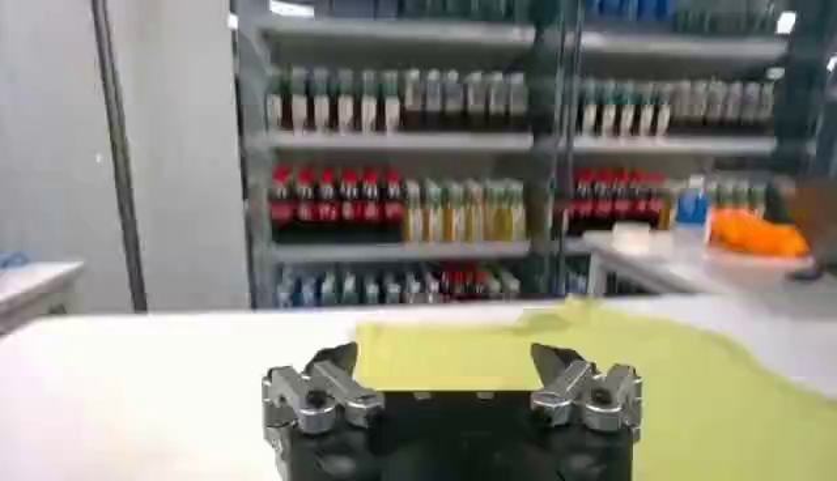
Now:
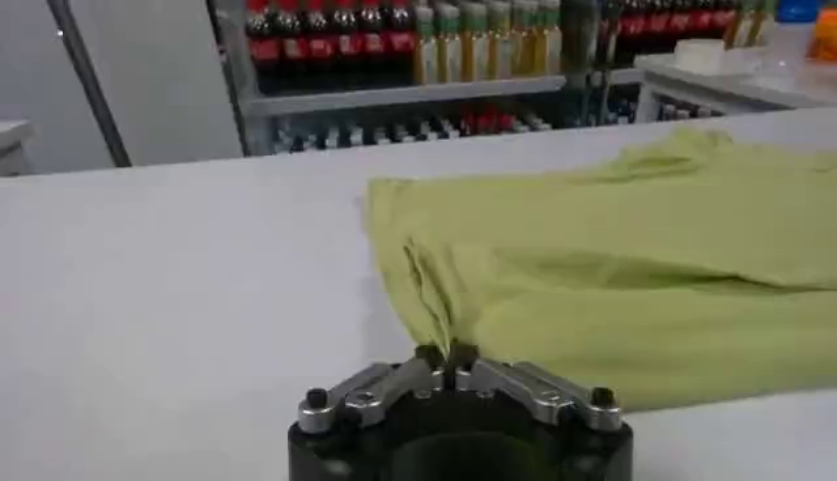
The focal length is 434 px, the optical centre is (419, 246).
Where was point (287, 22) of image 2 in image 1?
[302, 192]
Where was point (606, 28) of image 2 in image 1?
[559, 208]
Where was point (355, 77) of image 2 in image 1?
[353, 235]
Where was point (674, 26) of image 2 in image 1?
[617, 209]
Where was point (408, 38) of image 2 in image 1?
[399, 208]
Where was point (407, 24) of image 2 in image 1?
[399, 196]
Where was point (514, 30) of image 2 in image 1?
[486, 206]
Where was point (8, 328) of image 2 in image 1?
[84, 440]
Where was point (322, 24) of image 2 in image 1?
[330, 194]
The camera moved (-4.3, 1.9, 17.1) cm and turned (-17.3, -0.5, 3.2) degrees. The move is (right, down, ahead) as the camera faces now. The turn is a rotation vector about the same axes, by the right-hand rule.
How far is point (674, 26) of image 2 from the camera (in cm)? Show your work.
Match in image 1: (617, 209)
Lens distortion: small
Corrected for the turn = (617, 209) rotated by (17.3, 0.5, -3.2) degrees = (631, 56)
Disparity in x = 631 - 674 = -43 px
Pixels from centre = 631 - 419 = 212 px
Depth = (focal length * move right - pixels from centre * move ahead) / disparity = (434 * (-4.3) - 212 * 17.1) / (-43) = (-1866.2 - 3625.2) / (-43) = -5491.4 / (-43) = 127.7 cm
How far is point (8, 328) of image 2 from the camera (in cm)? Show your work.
Match in image 1: (84, 440)
Lens distortion: small
Corrected for the turn = (84, 440) rotated by (17.3, 0.5, -3.2) degrees = (125, 313)
Disparity in x = 125 - 8 = 117 px
Pixels from centre = 125 - 419 = -294 px
Depth = (focal length * move right - pixels from centre * move ahead) / disparity = (434 * (-4.3) - (-294) * 17.1) / 117 = (-1866.2 - (-5027.4)) / 117 = 3161.2 / 117 = 27.0 cm
